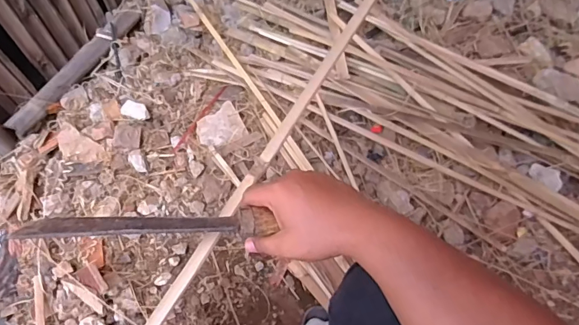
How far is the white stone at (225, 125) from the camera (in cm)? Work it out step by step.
Endpoints: (200, 144), (239, 115)
True size ≈ 11.1 cm
Size in the image = √((239 − 200)² + (144 − 115)²) = 49 px
Focal length ≈ 430 px
Distance = focal length × true size ÷ size in the image = 430 × 11.1 ÷ 49 = 97.4 cm
